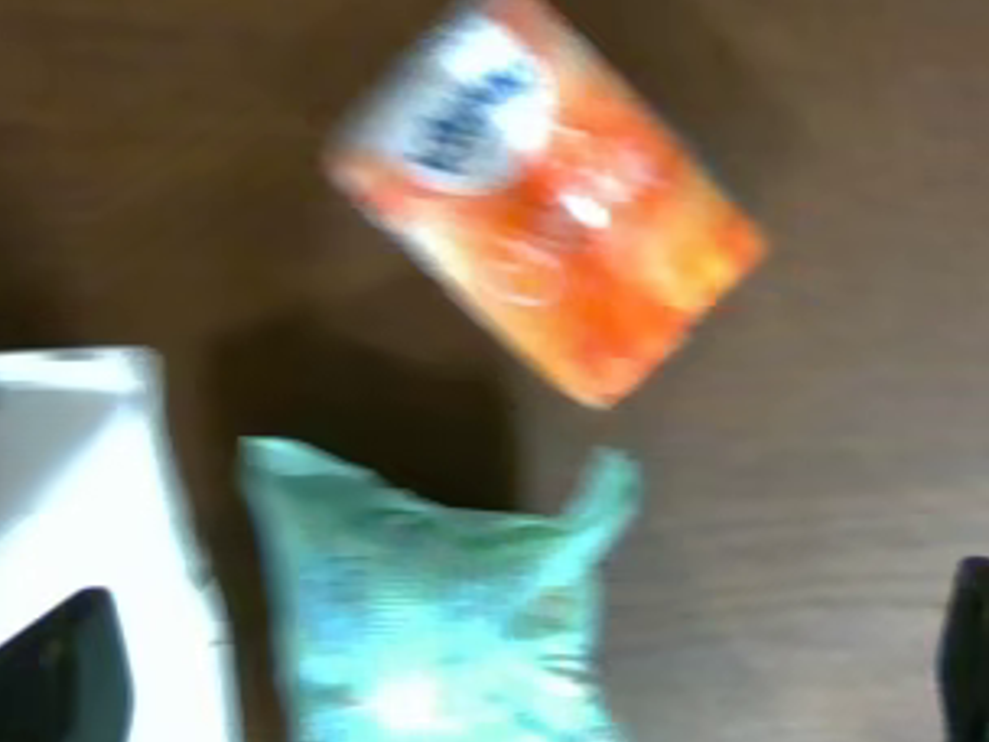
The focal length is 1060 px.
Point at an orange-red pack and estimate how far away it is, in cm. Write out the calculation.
Location: (502, 154)
Edges: (453, 288), (639, 101)
Size in pixels = √((639 − 453)² + (288 − 101)²) = 264 px
Actual size ≈ 5.2 cm
Distance from the camera = focal length × actual size / size in pixels = 1060 × 5.2 / 264 = 20.9 cm
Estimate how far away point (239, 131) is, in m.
0.22
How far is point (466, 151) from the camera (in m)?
0.20
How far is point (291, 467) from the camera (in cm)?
21.1
